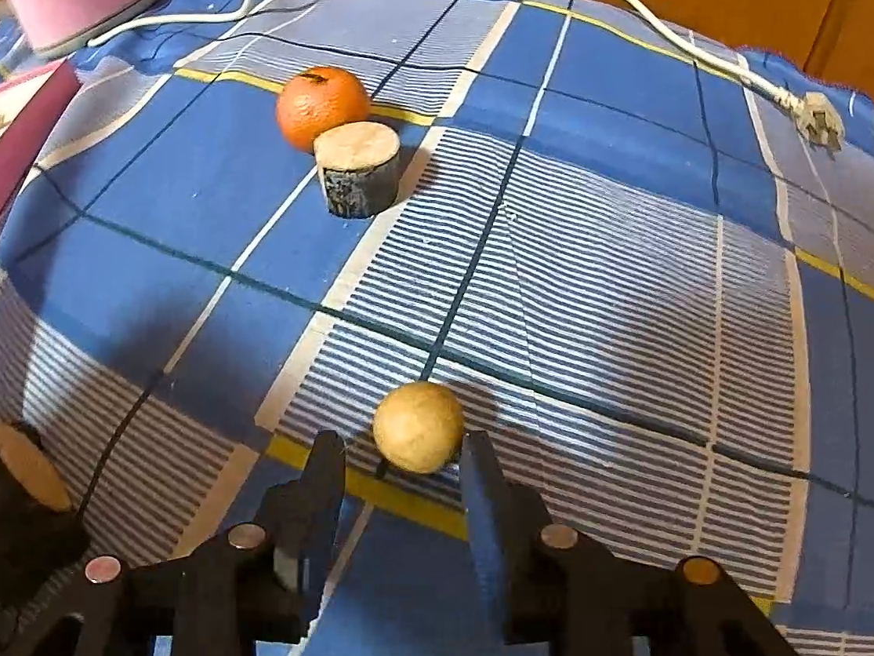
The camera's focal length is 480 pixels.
Question: Is the small tan round fruit at (418, 425) thinner than 10 mm across? (yes/no)
Answer: no

Question: Should the small tan round fruit at (418, 425) go down or up in the frame in order to reach the pale cut chunk?
Answer: up

